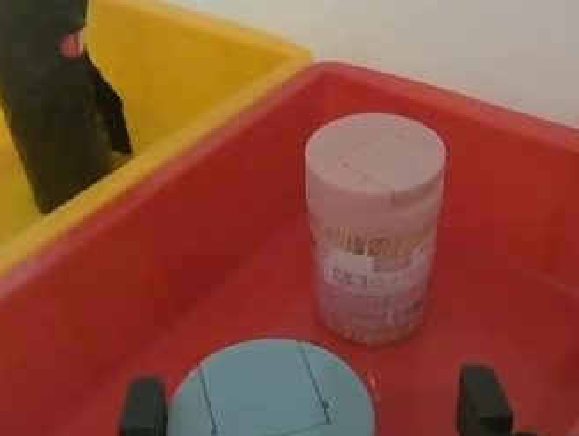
How far away does point (23, 25) sit from the point where this was shot?
Options: 58.3 cm | 13.9 cm | 28.5 cm
28.5 cm

need distance point (270, 422) to point (489, 158)
Options: 17.0 cm | 30.8 cm
17.0 cm

What is the true 3D distance from point (107, 133) to point (505, 422)?
Options: 12.2 cm | 25.5 cm | 111.0 cm | 53.2 cm
25.5 cm

what is distance of point (576, 222) to the camera
Options: 9.2 cm | 27.8 cm | 16.0 cm
27.8 cm

Tell me the distance from the viewpoint to point (34, 119).
Options: 49.4 cm | 31.5 cm
31.5 cm

